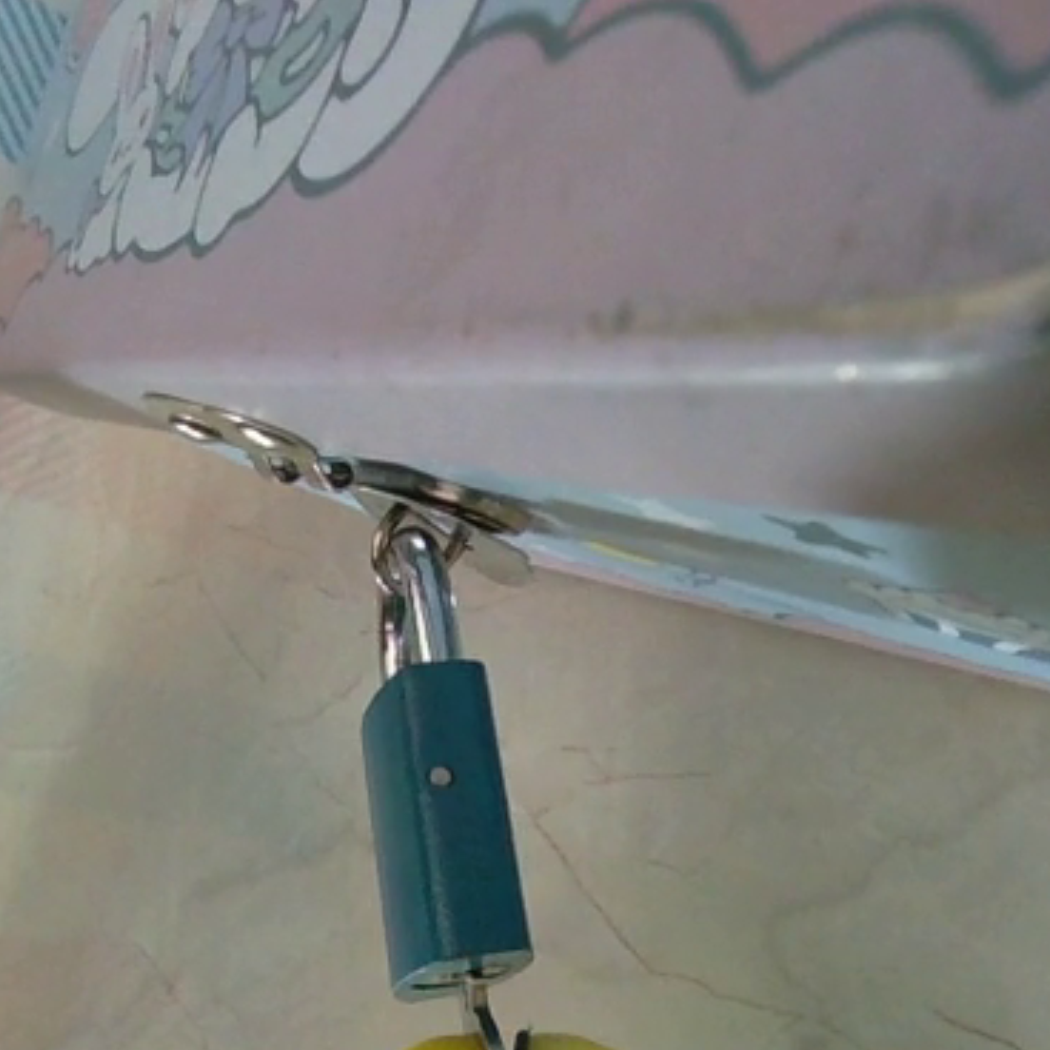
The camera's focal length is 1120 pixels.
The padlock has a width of 0.4 inches.
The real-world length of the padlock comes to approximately 1.6 inches.
